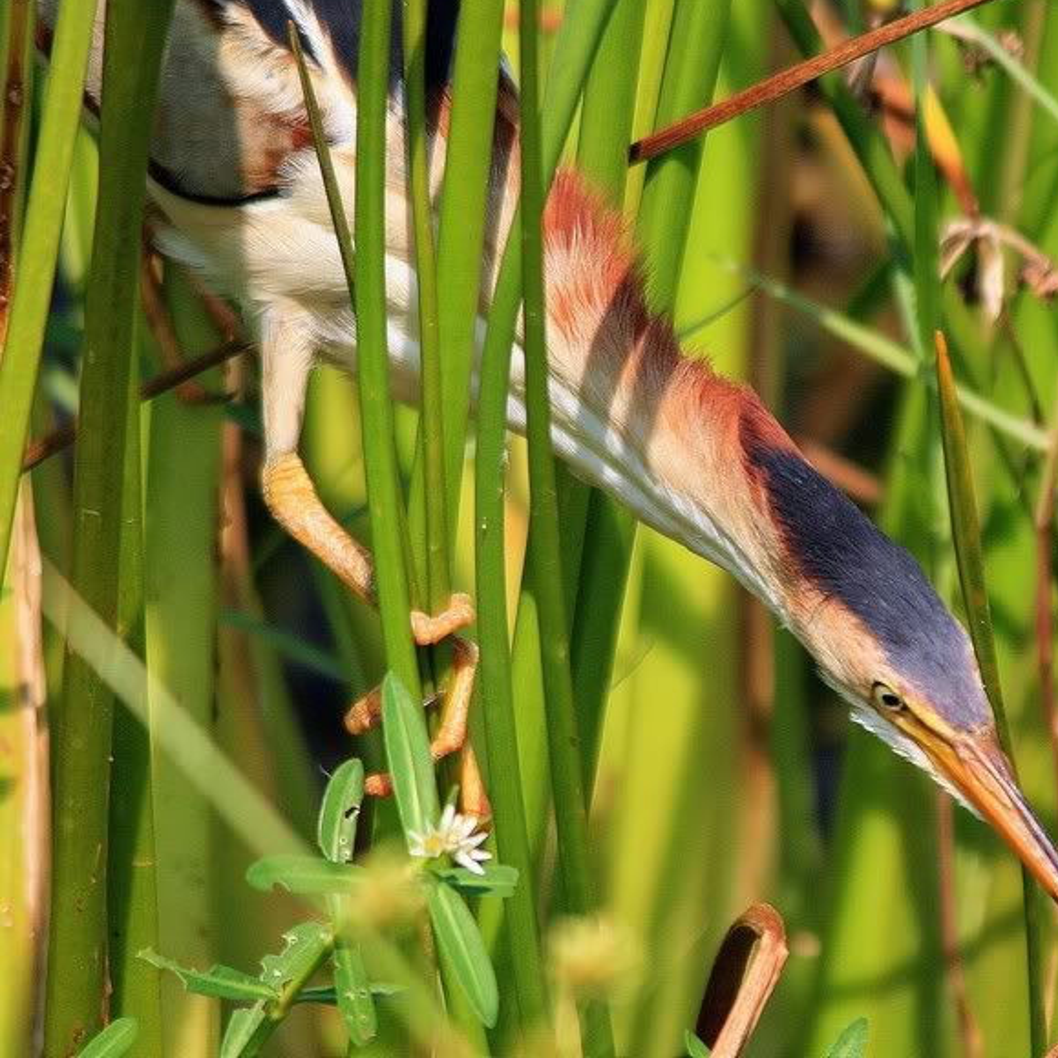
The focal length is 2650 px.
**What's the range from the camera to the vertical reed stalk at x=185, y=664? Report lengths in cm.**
42.6 cm

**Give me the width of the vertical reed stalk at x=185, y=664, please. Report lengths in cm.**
1.1 cm

